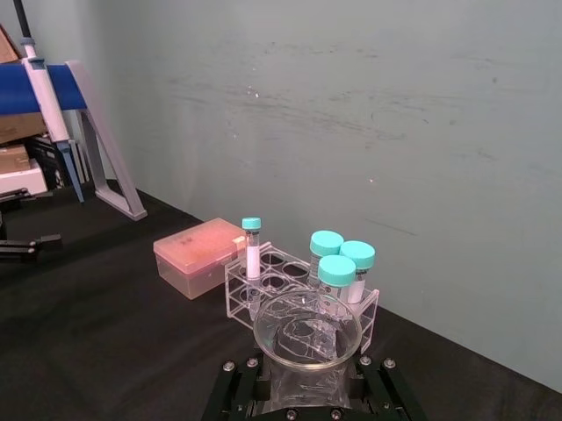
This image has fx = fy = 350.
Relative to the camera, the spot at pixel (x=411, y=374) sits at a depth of 0.358 m.
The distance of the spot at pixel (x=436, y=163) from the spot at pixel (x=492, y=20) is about 0.230 m.
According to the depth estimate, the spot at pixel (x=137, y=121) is 1.264 m from the camera.
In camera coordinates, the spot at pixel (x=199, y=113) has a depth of 1.012 m.
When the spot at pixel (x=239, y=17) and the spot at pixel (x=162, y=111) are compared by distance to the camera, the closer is the spot at pixel (x=239, y=17).
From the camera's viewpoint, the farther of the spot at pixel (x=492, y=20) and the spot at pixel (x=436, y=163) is the spot at pixel (x=436, y=163).
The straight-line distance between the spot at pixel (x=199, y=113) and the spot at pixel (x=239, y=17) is 0.303 m.
